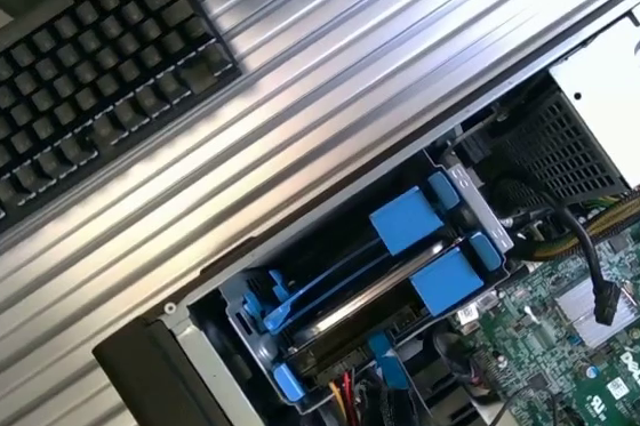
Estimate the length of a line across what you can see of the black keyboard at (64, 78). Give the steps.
Physical size ≈ 12.3 cm
Edges: (23, 17), (116, 157)
Apparent size = √((116 - 23)² + (157 - 17)²) = 168 px
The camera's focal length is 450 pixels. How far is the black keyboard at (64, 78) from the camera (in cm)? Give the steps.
Distance = focal length · physical size / apparent size = 450 · 12.3 / 168 = 32.9 cm
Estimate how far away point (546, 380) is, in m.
0.331
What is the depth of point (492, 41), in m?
0.364
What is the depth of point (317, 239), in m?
0.252
